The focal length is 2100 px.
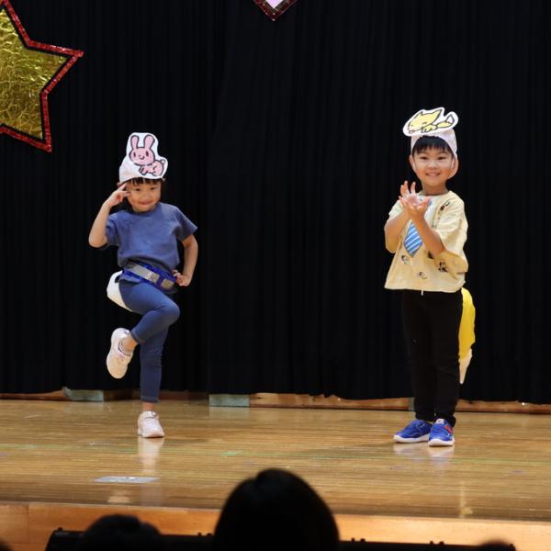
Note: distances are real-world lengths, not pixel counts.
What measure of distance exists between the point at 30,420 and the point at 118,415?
512mm

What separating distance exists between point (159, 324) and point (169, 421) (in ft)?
4.34

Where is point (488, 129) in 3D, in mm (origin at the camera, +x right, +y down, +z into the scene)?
(1006, -689, 9953)

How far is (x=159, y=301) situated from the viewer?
8.13 metres

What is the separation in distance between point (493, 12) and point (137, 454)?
146 inches

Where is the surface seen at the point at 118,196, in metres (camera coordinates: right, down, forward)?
(-0.62, -0.31, 8.23)

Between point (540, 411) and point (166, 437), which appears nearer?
point (166, 437)

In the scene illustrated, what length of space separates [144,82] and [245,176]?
90cm

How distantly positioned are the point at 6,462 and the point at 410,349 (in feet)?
5.76

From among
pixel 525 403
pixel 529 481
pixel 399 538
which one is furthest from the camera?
pixel 525 403

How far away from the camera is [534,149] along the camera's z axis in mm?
9805

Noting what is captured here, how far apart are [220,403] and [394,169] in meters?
1.51

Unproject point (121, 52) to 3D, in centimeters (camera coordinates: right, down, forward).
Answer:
(-81, -117, 1106)

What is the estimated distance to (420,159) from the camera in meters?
7.61

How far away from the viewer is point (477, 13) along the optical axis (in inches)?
394

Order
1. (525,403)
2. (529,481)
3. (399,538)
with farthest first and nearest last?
(525,403) > (529,481) > (399,538)

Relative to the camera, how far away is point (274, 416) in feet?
32.0

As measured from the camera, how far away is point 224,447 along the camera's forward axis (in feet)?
24.8

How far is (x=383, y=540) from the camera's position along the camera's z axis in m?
4.82

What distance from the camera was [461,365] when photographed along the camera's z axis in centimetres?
800

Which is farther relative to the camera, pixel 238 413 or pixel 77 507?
pixel 238 413

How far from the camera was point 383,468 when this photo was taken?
21.4ft

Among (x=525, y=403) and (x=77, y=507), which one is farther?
(x=525, y=403)
